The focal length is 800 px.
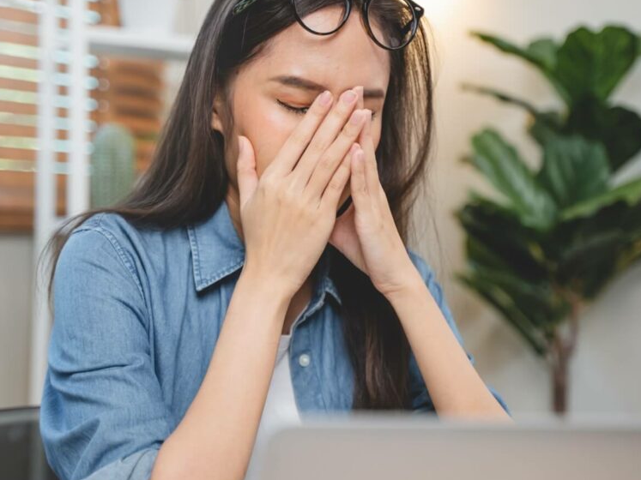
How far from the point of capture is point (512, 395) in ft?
8.03

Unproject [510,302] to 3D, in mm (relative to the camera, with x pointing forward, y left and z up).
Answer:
(2166, -515, -168)

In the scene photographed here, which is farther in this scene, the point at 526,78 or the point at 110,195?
the point at 526,78

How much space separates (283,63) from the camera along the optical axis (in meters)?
0.85

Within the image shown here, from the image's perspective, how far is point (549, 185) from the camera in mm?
1916

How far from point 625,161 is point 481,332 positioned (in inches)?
33.1

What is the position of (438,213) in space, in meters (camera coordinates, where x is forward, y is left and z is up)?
(2.65, -0.39, 0.09)

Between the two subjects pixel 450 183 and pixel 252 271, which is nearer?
pixel 252 271

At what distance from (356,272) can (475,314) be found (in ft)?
5.20

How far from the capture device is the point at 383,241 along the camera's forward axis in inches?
35.9

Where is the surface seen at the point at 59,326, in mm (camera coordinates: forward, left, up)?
(802, 259, -86)

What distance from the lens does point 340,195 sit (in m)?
0.89

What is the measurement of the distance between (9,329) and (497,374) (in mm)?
1418

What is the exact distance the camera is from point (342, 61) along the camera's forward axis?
855 millimetres

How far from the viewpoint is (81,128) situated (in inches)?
68.6

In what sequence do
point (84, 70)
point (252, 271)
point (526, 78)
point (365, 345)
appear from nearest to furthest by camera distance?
point (252, 271), point (365, 345), point (84, 70), point (526, 78)

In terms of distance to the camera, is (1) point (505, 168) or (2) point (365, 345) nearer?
(2) point (365, 345)

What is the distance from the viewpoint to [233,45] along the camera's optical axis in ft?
2.91

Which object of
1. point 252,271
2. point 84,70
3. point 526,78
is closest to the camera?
point 252,271

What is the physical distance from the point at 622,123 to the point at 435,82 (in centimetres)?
87

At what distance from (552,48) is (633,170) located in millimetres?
374

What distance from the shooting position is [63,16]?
206 cm

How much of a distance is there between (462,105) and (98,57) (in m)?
1.15
